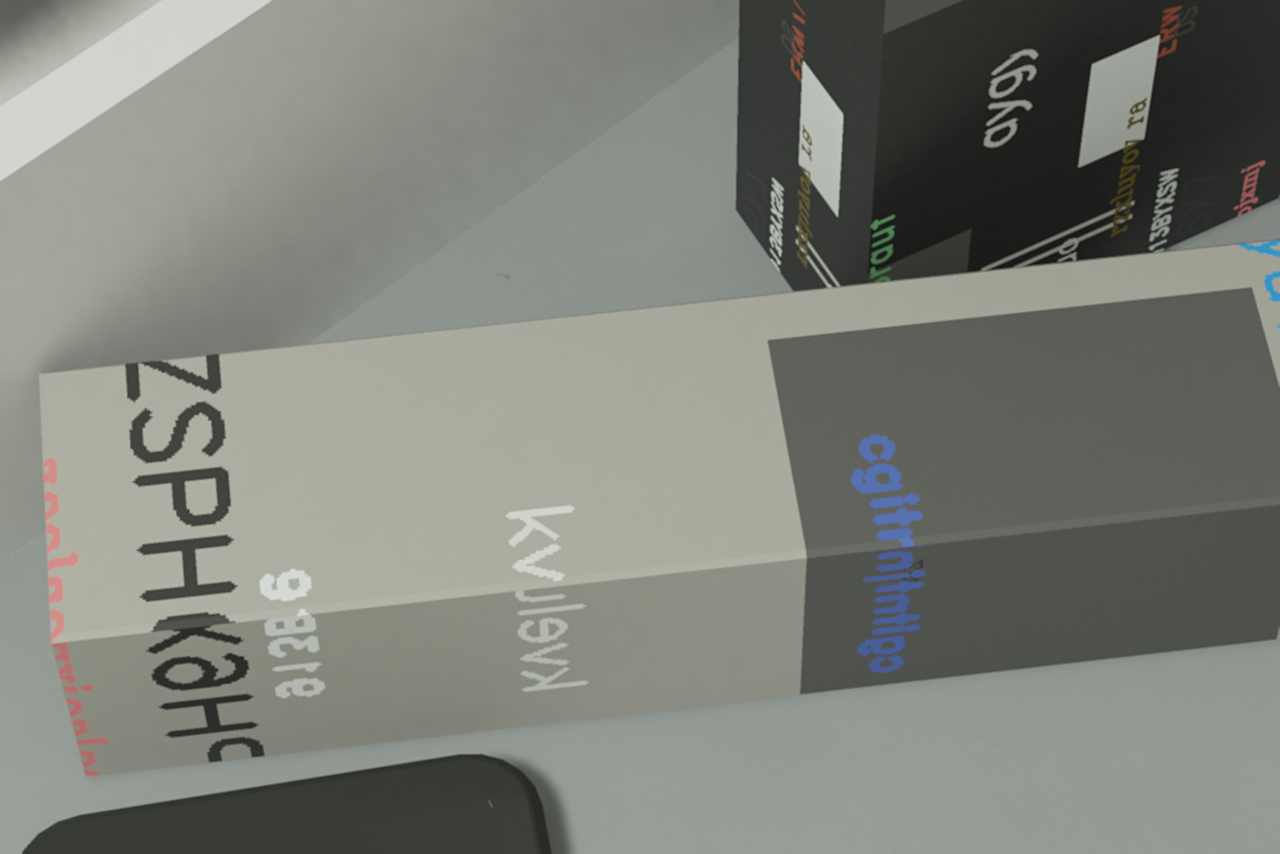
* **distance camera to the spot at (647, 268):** 57.0 cm
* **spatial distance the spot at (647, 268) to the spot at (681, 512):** 7.7 cm
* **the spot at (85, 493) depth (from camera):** 50.4 cm
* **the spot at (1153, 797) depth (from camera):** 51.7 cm
